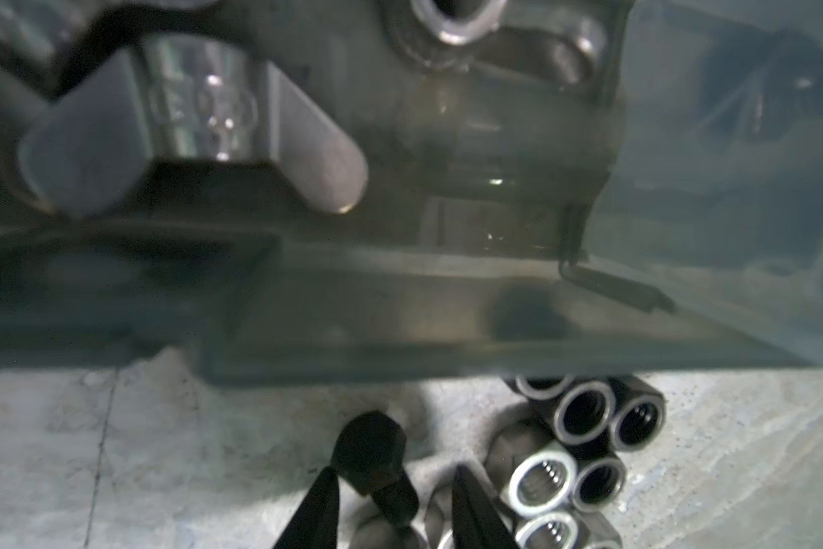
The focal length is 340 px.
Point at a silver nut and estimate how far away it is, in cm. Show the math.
Position in the image: (531, 470)
Opposite edges: (497, 436), (561, 503)
Apparent size = sqrt((561 - 497)^2 + (503 - 436)^2) = 93 px
Real size: about 2.8 cm
Depth = focal length * real size / apparent size = 340 * 2.8 / 93 = 10.2 cm
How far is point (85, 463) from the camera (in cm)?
8.4
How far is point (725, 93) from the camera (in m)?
0.090
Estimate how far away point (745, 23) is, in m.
0.084
